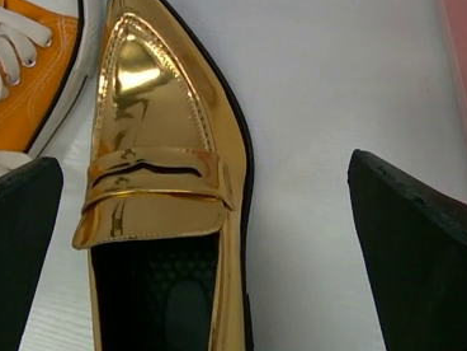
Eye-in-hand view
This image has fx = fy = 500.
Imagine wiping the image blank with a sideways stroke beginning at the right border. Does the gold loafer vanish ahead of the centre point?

no

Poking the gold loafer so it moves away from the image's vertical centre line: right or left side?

right

